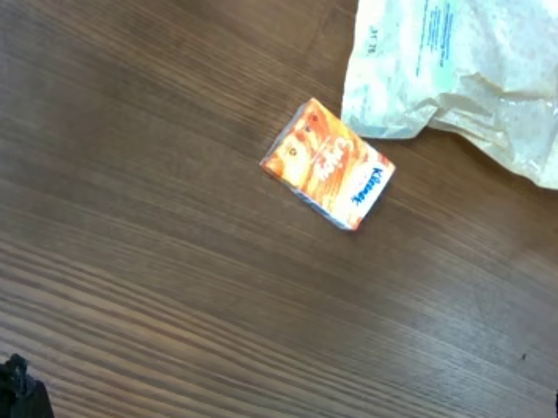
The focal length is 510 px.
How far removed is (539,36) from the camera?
14.61 inches

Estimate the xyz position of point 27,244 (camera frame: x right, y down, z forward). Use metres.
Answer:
(-0.145, 0.021, 0.305)

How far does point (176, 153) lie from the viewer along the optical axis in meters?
0.326

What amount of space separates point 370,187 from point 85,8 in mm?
203

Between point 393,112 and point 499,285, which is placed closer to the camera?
point 393,112

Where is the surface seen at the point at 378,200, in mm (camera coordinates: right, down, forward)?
(72, -6, 365)

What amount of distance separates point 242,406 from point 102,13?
0.263m

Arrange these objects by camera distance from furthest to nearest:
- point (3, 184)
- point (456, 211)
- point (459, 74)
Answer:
point (456, 211)
point (459, 74)
point (3, 184)

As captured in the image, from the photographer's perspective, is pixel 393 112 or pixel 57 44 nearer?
pixel 57 44

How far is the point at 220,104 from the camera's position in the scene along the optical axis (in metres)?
0.333

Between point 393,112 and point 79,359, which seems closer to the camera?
point 79,359

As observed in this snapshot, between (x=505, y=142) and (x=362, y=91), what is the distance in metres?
0.118

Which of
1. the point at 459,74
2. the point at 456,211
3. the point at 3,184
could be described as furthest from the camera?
the point at 456,211

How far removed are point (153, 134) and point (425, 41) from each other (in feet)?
0.616

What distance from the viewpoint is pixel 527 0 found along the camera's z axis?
370mm

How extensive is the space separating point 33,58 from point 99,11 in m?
0.047

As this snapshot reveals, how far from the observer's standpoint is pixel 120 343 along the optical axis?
32.0 cm

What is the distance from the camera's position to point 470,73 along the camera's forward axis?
347 mm

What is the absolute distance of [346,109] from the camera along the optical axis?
1.160 feet

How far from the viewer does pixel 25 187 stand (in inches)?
11.96

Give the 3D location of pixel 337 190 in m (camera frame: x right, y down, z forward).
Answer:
(0.038, -0.011, 0.329)

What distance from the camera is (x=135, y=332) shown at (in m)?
0.322

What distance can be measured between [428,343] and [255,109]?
0.216 m
